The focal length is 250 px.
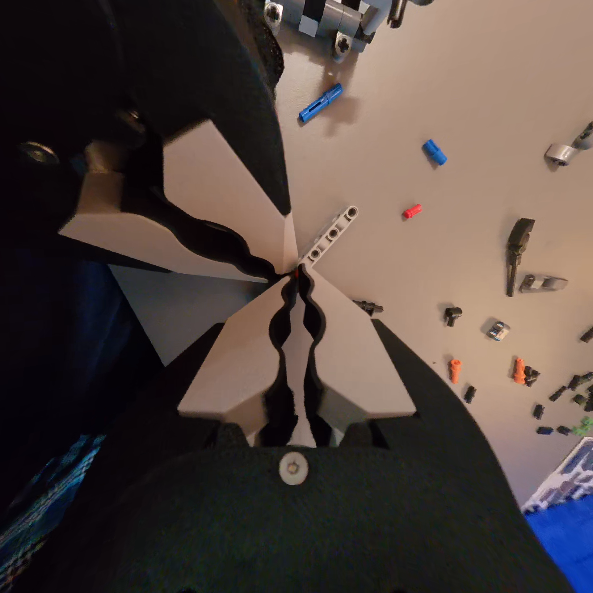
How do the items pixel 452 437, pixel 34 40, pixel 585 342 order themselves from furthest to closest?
pixel 585 342 > pixel 452 437 > pixel 34 40

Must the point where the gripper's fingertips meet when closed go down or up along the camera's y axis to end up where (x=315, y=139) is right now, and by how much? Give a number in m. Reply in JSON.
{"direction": "up", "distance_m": 0.071}

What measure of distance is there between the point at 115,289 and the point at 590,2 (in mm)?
301

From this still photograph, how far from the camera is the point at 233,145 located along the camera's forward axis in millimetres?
61

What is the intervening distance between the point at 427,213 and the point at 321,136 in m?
0.08

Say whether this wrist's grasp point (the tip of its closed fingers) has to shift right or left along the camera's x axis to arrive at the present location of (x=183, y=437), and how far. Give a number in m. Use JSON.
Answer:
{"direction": "left", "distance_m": 0.027}

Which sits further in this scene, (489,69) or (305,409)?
(305,409)

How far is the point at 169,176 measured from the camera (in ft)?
0.21

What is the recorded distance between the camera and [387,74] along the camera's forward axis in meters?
0.13

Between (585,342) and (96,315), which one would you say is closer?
(96,315)

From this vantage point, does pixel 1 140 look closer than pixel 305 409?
Yes

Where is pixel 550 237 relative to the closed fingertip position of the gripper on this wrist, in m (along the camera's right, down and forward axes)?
(0.182, -0.027, 0.026)

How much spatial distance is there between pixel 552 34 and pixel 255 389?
229mm

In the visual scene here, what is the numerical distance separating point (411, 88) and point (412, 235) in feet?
0.26

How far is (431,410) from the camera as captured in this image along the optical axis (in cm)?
6.4

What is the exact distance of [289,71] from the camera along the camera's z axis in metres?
0.12

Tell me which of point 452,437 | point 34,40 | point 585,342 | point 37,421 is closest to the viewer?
point 34,40

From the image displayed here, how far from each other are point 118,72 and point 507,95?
19.3 centimetres

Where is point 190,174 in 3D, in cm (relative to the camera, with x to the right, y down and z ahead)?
(-2.8, -3.2, 6.6)

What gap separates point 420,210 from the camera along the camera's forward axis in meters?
0.15

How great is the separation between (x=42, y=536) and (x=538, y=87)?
1.151 ft

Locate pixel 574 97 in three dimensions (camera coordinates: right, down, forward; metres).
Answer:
(0.162, -0.116, 0.145)

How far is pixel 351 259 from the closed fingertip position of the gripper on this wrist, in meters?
0.04

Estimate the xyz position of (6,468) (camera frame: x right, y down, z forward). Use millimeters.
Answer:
(-129, 76, 111)

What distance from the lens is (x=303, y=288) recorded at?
0.12 meters

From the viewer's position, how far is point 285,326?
4.22 inches

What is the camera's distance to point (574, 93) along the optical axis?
144 millimetres
